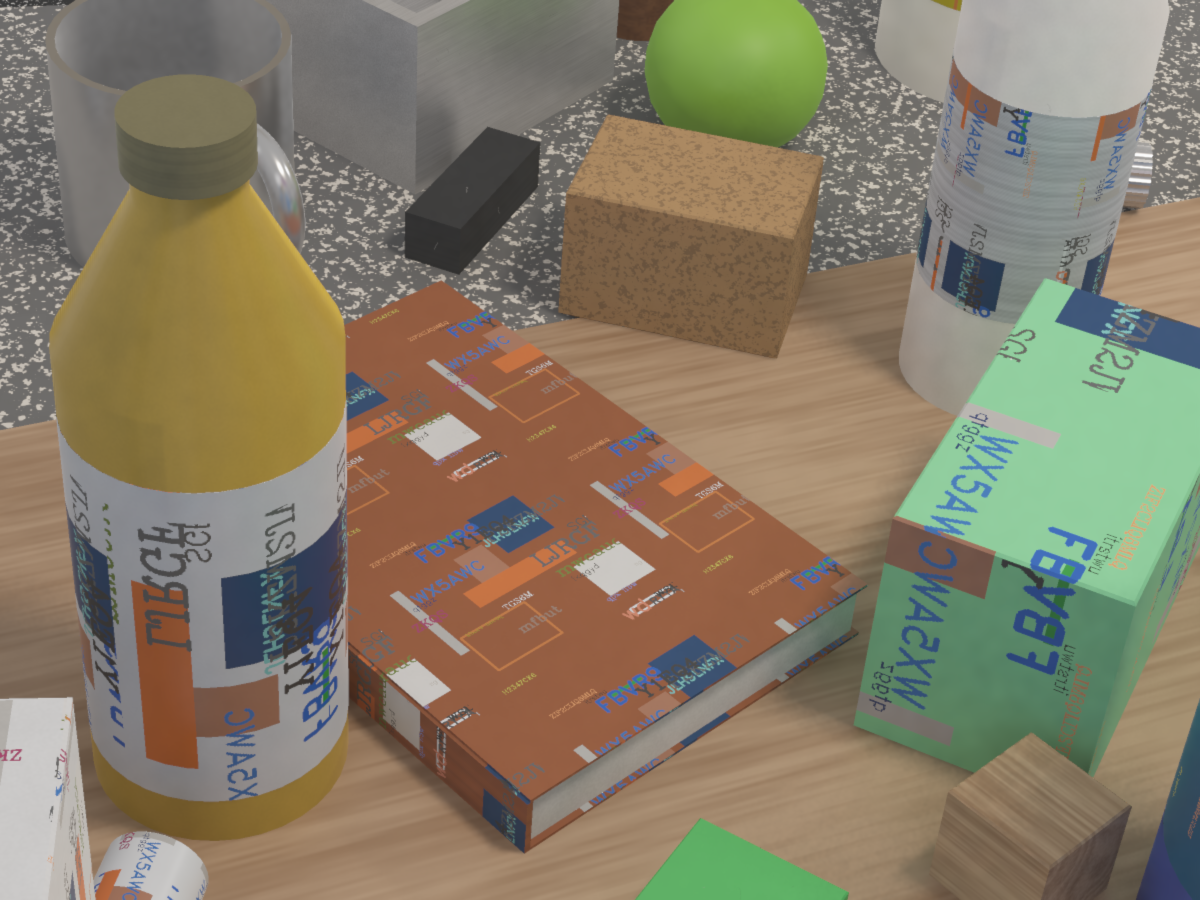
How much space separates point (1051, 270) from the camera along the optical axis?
715 mm

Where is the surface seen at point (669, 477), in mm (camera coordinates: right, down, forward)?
(21, 8, 691)

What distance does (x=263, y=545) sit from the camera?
0.540 meters

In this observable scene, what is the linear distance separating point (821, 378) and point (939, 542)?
18.0 cm

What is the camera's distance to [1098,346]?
2.156 ft

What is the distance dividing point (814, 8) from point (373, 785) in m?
0.464

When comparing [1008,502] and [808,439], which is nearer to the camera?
[1008,502]

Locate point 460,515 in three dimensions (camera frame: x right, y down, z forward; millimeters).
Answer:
(-40, 19, 672)

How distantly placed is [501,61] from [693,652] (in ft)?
0.956

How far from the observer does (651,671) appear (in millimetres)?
627

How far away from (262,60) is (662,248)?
15.7cm

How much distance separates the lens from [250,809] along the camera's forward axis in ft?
1.946

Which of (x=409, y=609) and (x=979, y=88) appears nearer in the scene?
(x=409, y=609)

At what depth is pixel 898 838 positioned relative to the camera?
0.613 meters

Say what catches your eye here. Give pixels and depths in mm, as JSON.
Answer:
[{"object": "cube", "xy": [1029, 829], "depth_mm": 575}, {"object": "block", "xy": [471, 200], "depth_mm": 801}]

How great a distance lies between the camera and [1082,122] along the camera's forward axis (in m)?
0.681

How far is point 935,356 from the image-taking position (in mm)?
748

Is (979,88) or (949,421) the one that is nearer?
(979,88)
